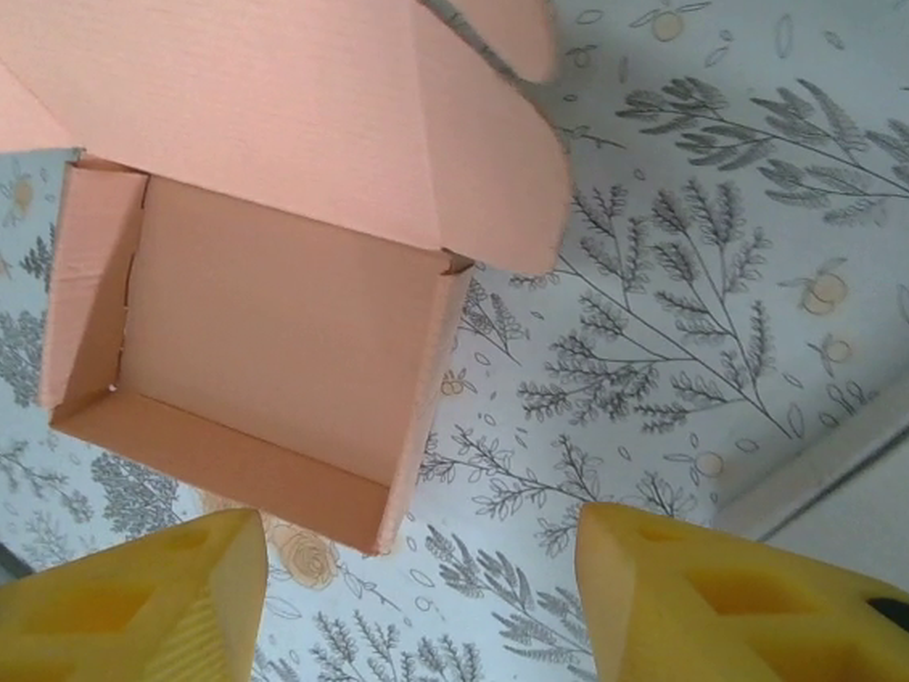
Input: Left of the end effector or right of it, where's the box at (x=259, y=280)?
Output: left
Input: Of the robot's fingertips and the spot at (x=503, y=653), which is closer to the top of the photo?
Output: the robot's fingertips
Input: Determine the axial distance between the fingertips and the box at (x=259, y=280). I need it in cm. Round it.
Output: 17 cm
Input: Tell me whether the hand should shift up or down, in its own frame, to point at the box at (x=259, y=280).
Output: down
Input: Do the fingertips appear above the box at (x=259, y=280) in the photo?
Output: no
